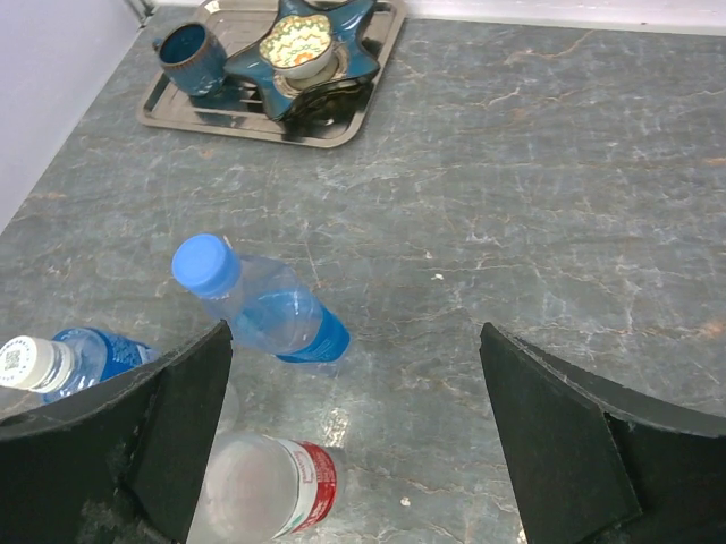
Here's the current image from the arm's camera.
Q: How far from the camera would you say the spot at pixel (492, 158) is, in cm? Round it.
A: 48 cm
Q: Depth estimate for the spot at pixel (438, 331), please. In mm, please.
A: 416 mm
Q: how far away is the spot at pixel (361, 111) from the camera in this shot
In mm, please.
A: 533 mm
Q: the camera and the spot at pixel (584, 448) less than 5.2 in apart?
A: yes
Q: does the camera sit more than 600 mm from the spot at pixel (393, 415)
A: no
